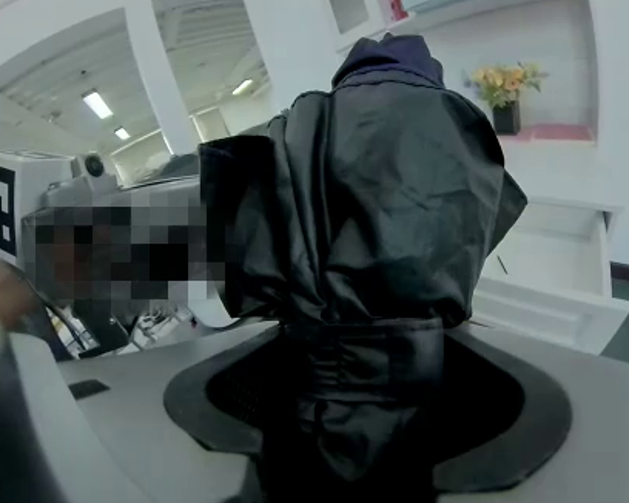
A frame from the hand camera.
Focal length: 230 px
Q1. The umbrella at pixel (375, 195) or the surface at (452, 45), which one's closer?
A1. the umbrella at pixel (375, 195)

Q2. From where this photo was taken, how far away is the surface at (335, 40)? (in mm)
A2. around 792mm

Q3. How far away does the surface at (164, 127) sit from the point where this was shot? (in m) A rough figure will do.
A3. around 1.44m

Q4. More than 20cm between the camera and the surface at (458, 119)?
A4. no

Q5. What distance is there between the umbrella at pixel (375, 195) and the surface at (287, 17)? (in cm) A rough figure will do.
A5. around 190cm

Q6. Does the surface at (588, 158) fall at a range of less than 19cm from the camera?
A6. no

